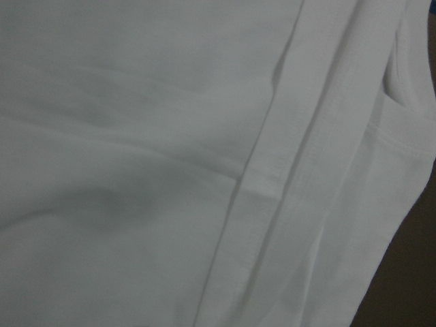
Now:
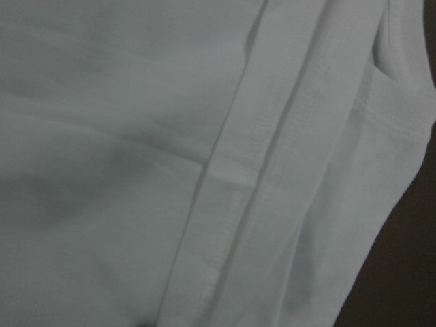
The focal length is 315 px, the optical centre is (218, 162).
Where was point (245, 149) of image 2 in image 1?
[272, 166]
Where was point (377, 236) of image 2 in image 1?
[389, 243]
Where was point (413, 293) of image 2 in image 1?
[424, 297]
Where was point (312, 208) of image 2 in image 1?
[330, 218]
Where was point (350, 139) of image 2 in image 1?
[364, 158]
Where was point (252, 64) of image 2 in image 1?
[278, 94]
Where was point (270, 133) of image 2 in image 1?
[294, 152]
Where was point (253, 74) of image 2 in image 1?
[279, 103]
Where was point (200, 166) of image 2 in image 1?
[235, 181]
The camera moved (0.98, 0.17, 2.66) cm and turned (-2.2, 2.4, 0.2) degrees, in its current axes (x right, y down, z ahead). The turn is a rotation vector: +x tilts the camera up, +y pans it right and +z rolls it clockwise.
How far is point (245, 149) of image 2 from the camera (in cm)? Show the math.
Match in image 1: (272, 166)
Lens distortion: small
Without the rotation = (272, 166) rotated by (2.2, -2.4, -0.2) degrees = (259, 154)
Parallax in x = 259 - 245 = 14 px
Pixels from centre = 259 - 218 = 41 px
Depth = (focal length * move right - pixels from centre * move ahead) / parallax = (315 * 0.98 - 41 * 2.66) / 14 = (308.7 - 109.06) / 14 = 199.64 / 14 = 14.3 cm
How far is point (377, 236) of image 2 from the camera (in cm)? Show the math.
Match in image 1: (389, 243)
Lens distortion: small
Without the rotation = (389, 243) rotated by (2.2, -2.4, -0.2) degrees = (371, 228)
Parallax in y = 228 - 236 = -8 px, too small to triangulate
Depth by eye ~ 17.1 cm
